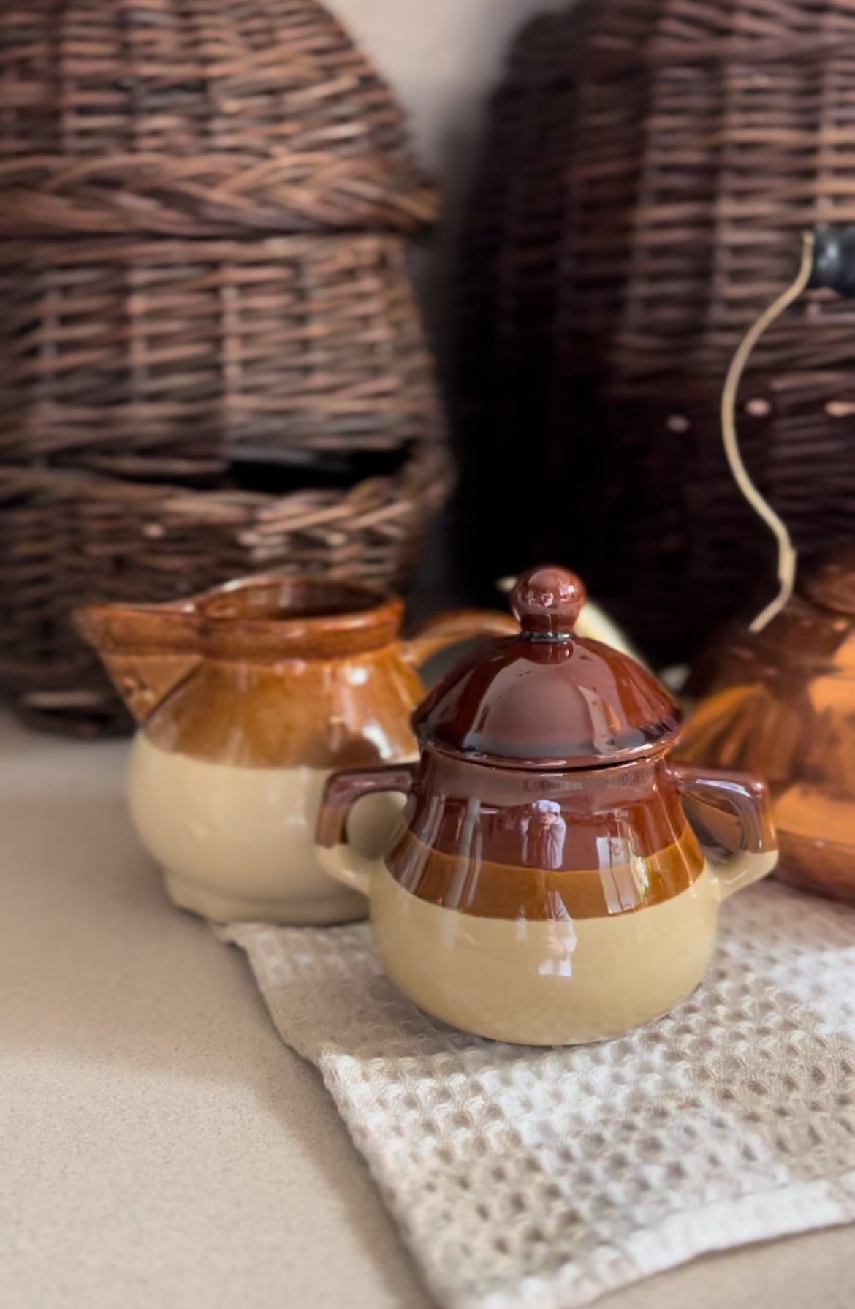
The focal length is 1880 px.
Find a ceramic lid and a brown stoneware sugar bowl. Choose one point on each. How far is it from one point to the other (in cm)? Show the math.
Ceramic lid: pixel (549, 690), depth ~ 49.6 cm
Brown stoneware sugar bowl: pixel (550, 839), depth ~ 49.3 cm
Difference across the image ~ 3.9 cm
Depth difference = 49.6 - 49.3 = 0.3 cm
Total distance = sqrt(difference across the image**2 + depth difference**2) = sqrt(3.9**2 + 0.3**2) = 3.9 cm
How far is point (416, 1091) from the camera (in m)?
0.49
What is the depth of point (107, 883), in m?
0.63
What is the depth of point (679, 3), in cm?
69.6
